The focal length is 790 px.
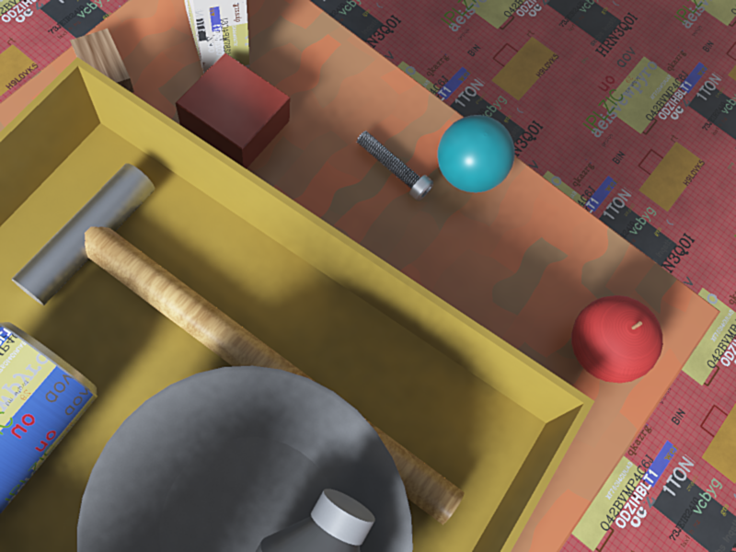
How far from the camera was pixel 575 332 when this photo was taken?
0.54 meters

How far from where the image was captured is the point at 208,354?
53.5 centimetres

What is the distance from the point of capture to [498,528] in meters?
0.48

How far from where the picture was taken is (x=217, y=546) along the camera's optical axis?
45.8 cm

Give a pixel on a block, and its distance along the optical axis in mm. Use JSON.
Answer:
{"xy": [102, 56], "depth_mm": 588}

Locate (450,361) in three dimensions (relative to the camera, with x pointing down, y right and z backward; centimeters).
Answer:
(6.0, 5.8, -55.2)

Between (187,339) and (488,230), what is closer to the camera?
(187,339)

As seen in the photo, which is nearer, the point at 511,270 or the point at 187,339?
the point at 187,339

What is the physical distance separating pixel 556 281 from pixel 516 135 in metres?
0.93

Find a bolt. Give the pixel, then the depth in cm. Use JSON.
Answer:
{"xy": [396, 166], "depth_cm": 58.8}

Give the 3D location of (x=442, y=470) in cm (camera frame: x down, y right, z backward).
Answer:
(13.0, 4.9, -52.5)

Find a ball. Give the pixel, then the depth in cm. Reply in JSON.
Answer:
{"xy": [476, 154], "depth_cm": 55.4}

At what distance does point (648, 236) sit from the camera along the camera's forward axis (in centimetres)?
142.3

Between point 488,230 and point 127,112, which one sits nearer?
point 127,112

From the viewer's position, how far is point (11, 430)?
441mm

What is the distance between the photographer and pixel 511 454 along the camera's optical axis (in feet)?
1.75

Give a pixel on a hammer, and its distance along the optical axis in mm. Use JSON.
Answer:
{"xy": [187, 308], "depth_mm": 518}

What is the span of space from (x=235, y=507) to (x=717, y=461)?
1.07 metres

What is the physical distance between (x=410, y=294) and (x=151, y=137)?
0.701 ft

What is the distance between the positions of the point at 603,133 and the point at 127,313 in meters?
1.17

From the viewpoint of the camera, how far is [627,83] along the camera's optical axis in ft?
5.04
